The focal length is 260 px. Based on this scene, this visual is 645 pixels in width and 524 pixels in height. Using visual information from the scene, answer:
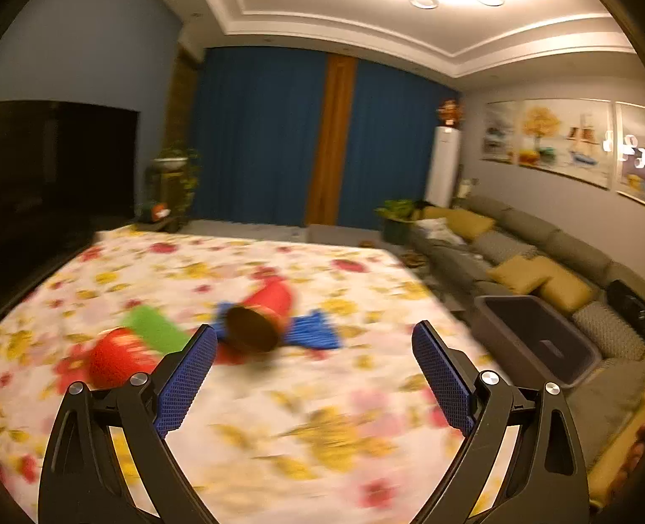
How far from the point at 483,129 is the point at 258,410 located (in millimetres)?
3634

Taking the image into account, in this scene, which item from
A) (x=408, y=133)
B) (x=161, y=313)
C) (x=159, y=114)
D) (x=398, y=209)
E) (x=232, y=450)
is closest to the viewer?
(x=232, y=450)

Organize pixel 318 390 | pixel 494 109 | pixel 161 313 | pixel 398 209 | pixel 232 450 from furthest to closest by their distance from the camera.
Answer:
pixel 494 109, pixel 398 209, pixel 161 313, pixel 318 390, pixel 232 450

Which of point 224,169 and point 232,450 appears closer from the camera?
point 232,450

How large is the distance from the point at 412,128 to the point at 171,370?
369.1 centimetres

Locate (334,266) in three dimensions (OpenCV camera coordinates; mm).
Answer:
(25, 9, 545)

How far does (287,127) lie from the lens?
284.0 centimetres

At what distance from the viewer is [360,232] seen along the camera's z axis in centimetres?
205.7

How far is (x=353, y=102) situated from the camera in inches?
110.68

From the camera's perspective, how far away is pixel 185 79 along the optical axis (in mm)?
2148

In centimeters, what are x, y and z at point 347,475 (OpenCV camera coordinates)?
(2.2, 17.5, 15.5)

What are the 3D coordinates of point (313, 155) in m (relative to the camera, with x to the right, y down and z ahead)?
(-0.108, -1.328, 3.022)

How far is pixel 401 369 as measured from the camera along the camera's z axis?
0.927 ft

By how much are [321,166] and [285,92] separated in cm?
108.8

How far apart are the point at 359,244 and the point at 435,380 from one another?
1.650 m

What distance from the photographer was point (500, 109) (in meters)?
2.110

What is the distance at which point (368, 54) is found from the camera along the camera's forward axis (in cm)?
237.9

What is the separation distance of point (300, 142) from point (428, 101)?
1.941m

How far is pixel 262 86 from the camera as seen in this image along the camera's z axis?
8.490 feet

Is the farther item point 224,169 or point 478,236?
point 224,169

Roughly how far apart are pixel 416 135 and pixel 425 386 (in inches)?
139.61

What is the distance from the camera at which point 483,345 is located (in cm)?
32.1

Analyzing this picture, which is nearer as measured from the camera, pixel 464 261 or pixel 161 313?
pixel 161 313
